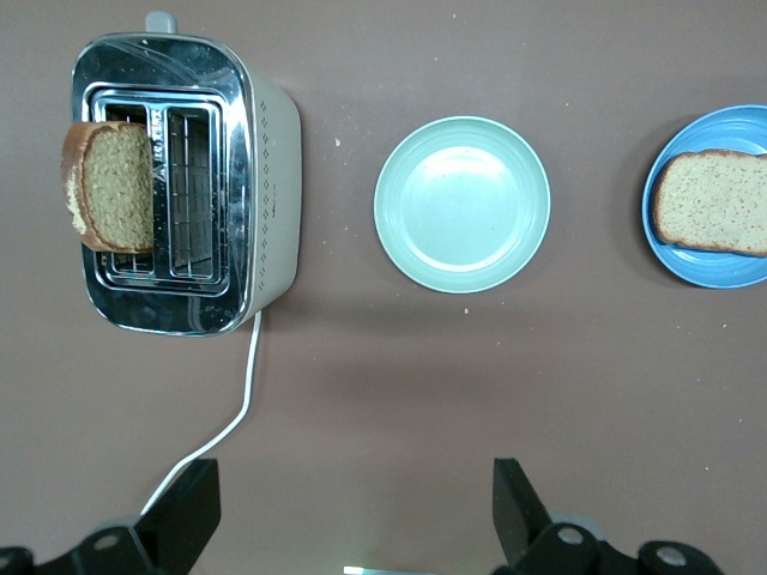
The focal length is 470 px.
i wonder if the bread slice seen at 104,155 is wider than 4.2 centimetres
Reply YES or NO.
YES
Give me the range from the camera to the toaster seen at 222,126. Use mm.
371
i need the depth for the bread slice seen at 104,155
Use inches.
14.0
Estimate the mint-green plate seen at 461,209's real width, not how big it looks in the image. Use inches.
7.8
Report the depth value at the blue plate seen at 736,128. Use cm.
50.6
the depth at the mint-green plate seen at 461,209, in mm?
542
